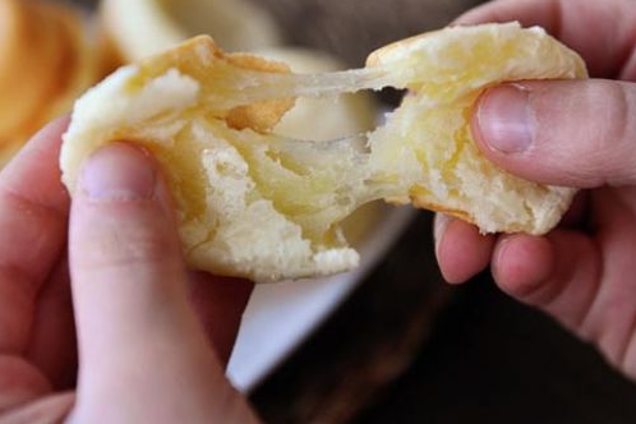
**How long does the hollow cheese bread at (318, 180) measure from end to end in inches? Tell me briefly.**
At full length, the hollow cheese bread at (318, 180) measures close to 3.7 inches.

